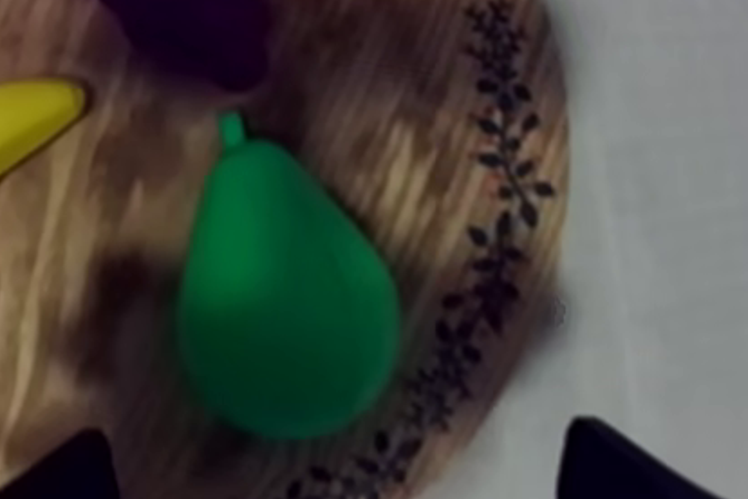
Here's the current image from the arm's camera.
> Give the depth of the pear at (282, 293) relative to the camera. Measure in inches.
The pear at (282, 293) sits about 6.7 inches away.
> Can I get the width of the pear at (282, 293)? Measure in inches.
Somewhere near 2.3 inches.
